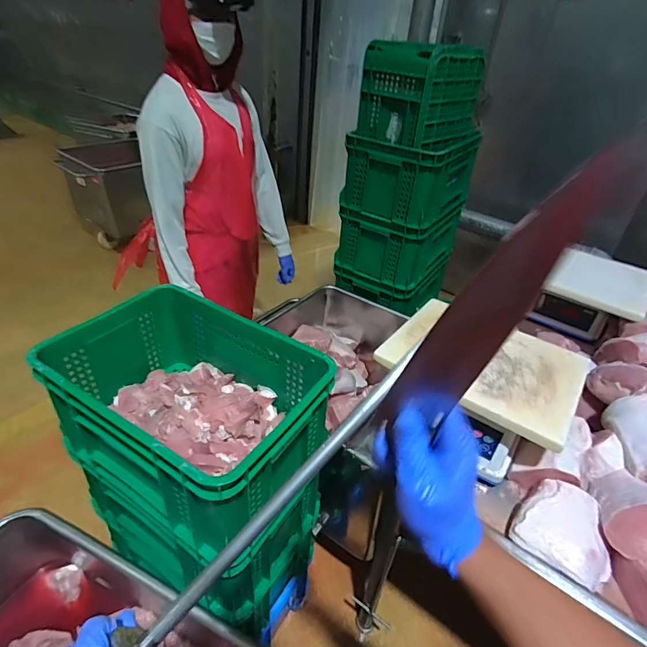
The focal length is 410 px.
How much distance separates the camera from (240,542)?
0.913ft

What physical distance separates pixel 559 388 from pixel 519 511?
25.4cm

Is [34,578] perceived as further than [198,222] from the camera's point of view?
No

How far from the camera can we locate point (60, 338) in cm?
84.5

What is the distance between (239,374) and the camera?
1052mm

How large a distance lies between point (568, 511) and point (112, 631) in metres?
0.74

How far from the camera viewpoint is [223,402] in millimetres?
844

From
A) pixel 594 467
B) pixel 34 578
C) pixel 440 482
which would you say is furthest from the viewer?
pixel 34 578

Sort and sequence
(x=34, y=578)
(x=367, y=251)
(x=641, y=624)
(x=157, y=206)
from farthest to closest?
(x=367, y=251) > (x=157, y=206) > (x=34, y=578) > (x=641, y=624)

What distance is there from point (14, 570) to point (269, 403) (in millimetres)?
653

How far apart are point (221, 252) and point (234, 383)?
563mm

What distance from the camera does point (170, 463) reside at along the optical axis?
2.081 ft

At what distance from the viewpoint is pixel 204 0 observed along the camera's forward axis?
1072 millimetres

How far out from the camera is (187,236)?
1334 millimetres

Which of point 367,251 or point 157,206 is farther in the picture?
point 367,251

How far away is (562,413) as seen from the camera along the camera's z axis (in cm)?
77.8

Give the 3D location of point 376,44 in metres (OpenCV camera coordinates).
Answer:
(0.173, -0.906, 1.332)

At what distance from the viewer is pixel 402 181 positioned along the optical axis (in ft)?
4.64

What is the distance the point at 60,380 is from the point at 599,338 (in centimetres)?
140.6

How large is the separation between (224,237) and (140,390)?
620mm

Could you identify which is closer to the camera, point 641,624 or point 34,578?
point 641,624

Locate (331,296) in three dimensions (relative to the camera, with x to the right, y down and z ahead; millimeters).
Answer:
(35, -113, 1724)

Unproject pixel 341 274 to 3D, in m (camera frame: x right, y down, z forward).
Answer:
(0.075, -0.211, 1.755)
